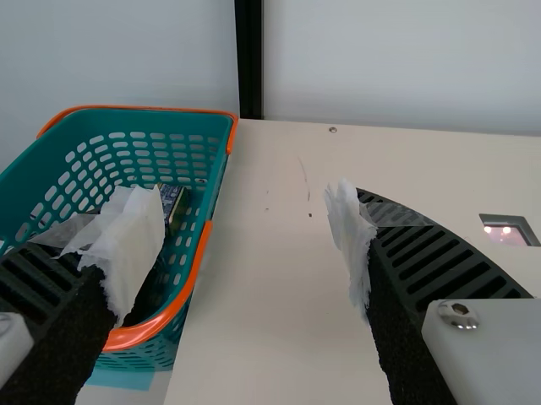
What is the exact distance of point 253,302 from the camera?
36.4cm

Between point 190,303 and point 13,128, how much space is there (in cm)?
68.2

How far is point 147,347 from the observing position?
1.128 ft

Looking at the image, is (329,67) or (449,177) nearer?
(449,177)

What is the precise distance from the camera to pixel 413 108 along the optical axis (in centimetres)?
61.6

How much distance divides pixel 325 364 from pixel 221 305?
0.403 ft

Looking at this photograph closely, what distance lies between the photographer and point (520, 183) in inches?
19.75

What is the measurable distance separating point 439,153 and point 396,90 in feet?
0.467

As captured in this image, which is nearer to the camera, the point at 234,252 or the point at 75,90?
the point at 234,252

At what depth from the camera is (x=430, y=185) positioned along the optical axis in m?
0.495

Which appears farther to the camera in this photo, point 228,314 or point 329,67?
point 329,67

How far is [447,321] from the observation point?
0.065 meters

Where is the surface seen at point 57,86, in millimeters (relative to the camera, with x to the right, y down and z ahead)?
(-428, -220, 652)

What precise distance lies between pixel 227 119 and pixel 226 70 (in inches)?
5.34

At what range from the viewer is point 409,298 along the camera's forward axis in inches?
3.06

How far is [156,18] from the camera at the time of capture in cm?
54.7

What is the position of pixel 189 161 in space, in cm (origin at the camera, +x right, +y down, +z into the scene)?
(-14.8, -6.4, 60.1)

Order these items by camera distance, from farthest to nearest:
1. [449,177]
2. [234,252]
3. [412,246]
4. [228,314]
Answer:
[449,177]
[234,252]
[228,314]
[412,246]

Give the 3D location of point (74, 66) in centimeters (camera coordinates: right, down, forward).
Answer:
(-37.2, -24.7, 61.8)

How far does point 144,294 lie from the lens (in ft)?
1.518

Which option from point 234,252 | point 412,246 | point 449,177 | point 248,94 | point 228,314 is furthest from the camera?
point 248,94

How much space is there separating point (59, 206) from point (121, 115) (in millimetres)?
176

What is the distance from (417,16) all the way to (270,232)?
0.411m
